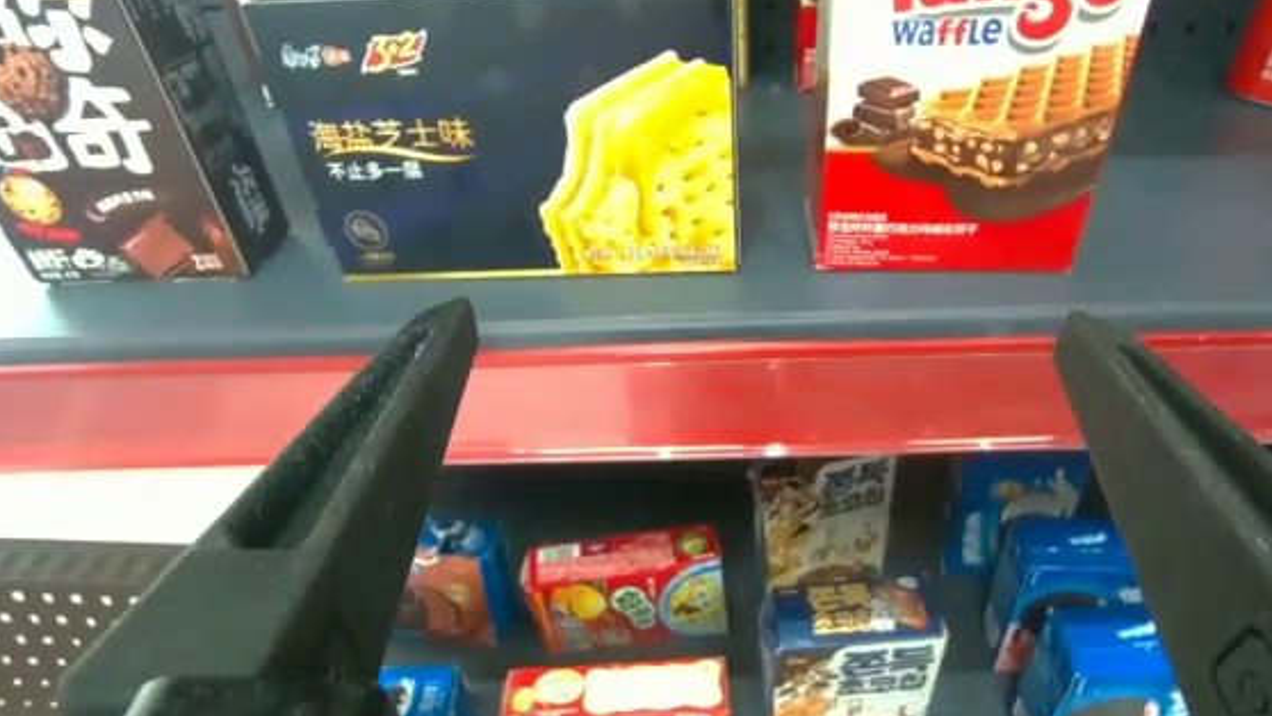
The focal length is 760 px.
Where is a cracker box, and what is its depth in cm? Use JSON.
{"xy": [514, 126], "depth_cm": 26.4}
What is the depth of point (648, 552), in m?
0.592
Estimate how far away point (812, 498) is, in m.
0.597
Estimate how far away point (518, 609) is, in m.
0.634
